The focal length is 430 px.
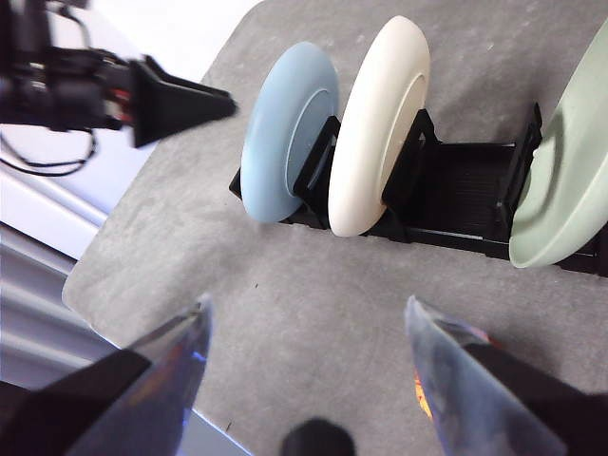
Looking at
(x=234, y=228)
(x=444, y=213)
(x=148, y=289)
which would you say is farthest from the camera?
(x=148, y=289)

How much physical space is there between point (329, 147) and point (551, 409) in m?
0.451

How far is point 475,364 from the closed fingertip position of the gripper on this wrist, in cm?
5.5

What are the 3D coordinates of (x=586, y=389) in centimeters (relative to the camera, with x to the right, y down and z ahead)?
(19.1, 11.3, 29.7)

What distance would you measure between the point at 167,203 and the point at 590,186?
676 millimetres

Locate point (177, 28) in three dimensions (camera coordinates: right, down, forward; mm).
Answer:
(-378, -557, 1212)

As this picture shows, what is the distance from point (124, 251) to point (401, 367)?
56.6 centimetres

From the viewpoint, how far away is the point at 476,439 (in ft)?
0.299

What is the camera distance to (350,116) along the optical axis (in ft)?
1.003

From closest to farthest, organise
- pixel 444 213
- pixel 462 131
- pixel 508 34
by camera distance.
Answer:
pixel 444 213 < pixel 462 131 < pixel 508 34

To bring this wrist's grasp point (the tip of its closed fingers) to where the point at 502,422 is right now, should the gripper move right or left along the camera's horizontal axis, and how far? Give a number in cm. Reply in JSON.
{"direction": "right", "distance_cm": 3.6}

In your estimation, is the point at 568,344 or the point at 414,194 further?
the point at 414,194

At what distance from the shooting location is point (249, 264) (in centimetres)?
55.8

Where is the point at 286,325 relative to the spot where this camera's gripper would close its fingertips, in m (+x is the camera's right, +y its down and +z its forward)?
(-0.027, 0.082, 0.335)

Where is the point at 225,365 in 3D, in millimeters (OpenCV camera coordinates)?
(-98, 158, 489)

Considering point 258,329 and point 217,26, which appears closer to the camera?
point 258,329

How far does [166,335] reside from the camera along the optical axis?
0.101 meters

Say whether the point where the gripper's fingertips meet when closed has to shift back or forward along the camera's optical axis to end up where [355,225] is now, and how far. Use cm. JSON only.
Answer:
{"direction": "forward", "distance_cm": 24.5}

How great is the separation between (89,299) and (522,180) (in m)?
0.696

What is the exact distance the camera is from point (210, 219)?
0.664 metres

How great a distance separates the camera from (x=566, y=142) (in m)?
0.370

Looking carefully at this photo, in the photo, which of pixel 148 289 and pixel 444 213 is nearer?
pixel 444 213

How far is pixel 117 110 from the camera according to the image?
1.091 feet

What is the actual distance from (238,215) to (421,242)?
0.971 ft

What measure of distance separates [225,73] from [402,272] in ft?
2.202

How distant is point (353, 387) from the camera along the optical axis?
391 millimetres

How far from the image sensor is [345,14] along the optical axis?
0.757m
